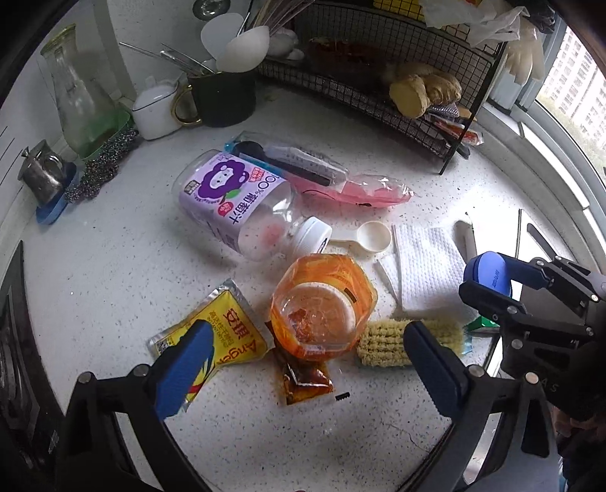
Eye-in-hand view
Q: For this image, determine the depth of the white paper towel located at column 424, row 265. In centimeters, please. Answer in a sentence.
A: The white paper towel located at column 424, row 265 sits about 19.5 cm away.
Q: Can you measure the dark sauce packet located at column 303, row 379 to the grape juice bottle located at column 235, row 204? In centimeters, please. Tell me briefly.
A: About 13.5 cm, straight-line.
Q: Need to know if the crumpled orange plastic wrapper located at column 322, row 303 is further from the camera than the yellow yeast sachet located at column 224, row 322. Yes or no?
A: no
Q: The cream plastic spoon located at column 367, row 237 or the dark sauce packet located at column 303, row 379, which one's closer? Tell me briefly.
A: The dark sauce packet, by the look of it.
Q: Give an estimate of the distance between the yellow yeast sachet located at column 224, row 322 and the speckled white countertop located at column 114, row 273. In centimeters, please. Answer in a sentence.
A: It's about 14.5 cm.
Q: I'd like the distance from the camera to the speckled white countertop located at column 114, row 273. In centimeters, please. Answer in a sentence.
A: It's about 18.2 cm away.
Q: How far is the pink bag located at column 364, row 191 from where the picture was taken? In centimeters, please. Tell me briefly.
A: Around 19.3 cm.
Q: distance camera point column 299, row 339
In centimeters, please. Tell me briefly.
A: Around 11.7 cm.
